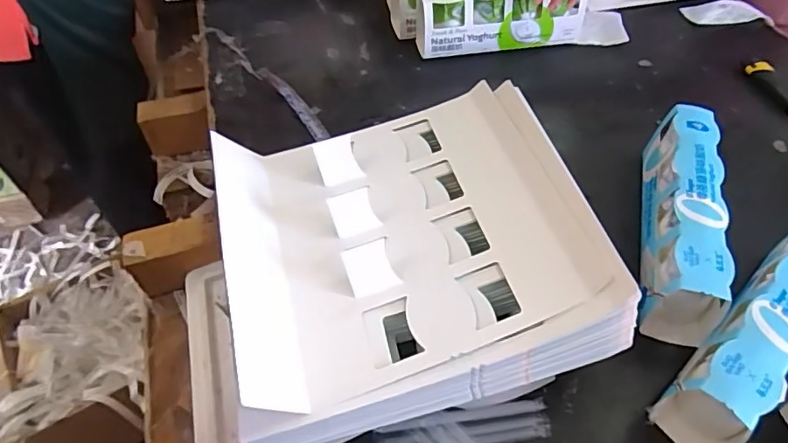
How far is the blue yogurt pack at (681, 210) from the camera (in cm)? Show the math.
Opposite edges: (689, 105), (686, 347)
True span ≈ 27.6 cm
Span in the image = √((689 - 686)² + (347 - 105)²) = 242 px
Focal length ≈ 530 px
Distance from the camera = focal length × true span / span in the image = 530 × 27.6 / 242 = 60.4 cm
